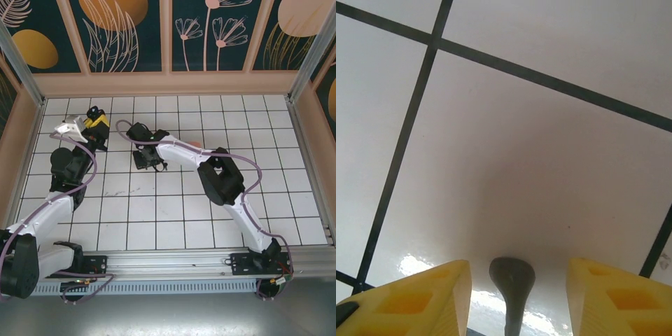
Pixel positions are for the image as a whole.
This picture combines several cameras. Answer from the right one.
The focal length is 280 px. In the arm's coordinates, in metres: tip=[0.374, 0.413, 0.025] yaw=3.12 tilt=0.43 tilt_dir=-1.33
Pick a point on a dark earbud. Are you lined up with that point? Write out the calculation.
Dark earbud: pixel (512, 280)
Spot straight below the gripper: (519, 267)
Gap right in the image ≈ -0.002 m
Gap up in the image ≈ -0.004 m
Image right, in the arm's axes = (cos(yaw), sin(yaw)) = (cos(3.12), sin(3.12)) = (-1.000, 0.022)
Image up, in the arm's axes = (-sin(yaw), cos(yaw)) = (-0.022, -1.000)
Move = gap right · image right + gap up · image up = -0.002 · (-1.000, 0.022) + (-0.004) · (-0.022, -1.000) = (0.002, 0.004) m
New position = tip + move = (0.374, 0.413) + (0.002, 0.004) = (0.376, 0.417) m
Length of the move = √(0.002² + 0.004²) = 0.004 m
Lined up (within 0.02 m)? 0.004 < 0.02, so yes
